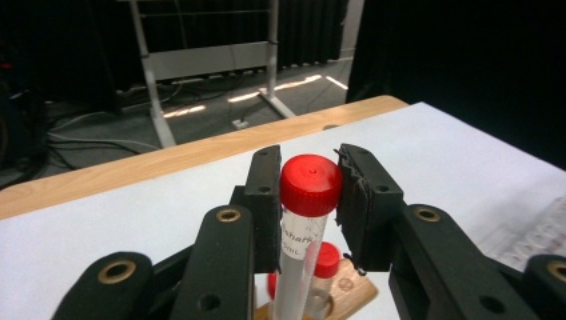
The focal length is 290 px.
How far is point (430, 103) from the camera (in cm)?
132.7
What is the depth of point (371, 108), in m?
0.68
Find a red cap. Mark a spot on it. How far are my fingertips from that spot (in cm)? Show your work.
Where the fingertips would meet: at (308, 179), depth ≈ 11.4 cm
Red cap: at (311, 175), depth ≈ 9.1 cm
Ahead = object depth − fingertip depth = 9.1 − 11.4 = -2.3 cm
Right of the fingertips ≈ -0.1 cm
Down from the fingertips ≈ -0.3 cm
Straight-line distance = √(ahead² + right² + down²) = √((-2.3)² + (-0.1)² + (-0.3)²) = 2.3 cm
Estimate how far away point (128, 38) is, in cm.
185.1
